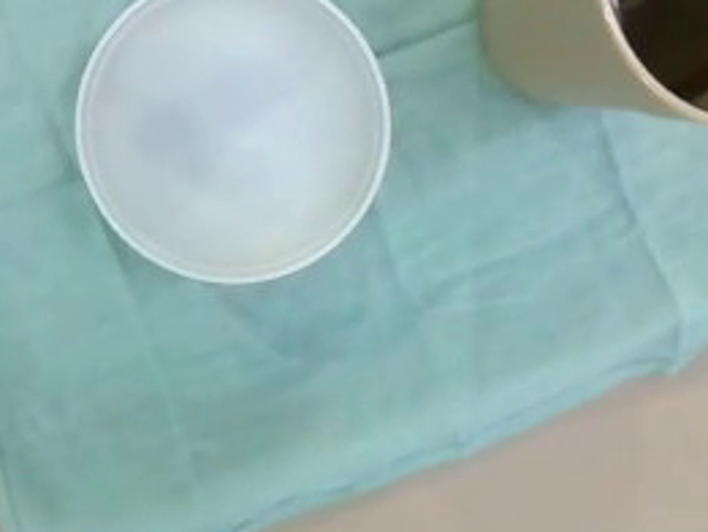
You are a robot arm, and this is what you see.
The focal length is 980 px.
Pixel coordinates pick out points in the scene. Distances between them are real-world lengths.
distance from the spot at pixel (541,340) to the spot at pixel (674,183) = 9.7cm
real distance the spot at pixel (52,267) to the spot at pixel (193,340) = 6.6cm
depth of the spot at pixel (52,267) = 39.1cm
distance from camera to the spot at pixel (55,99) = 38.2cm
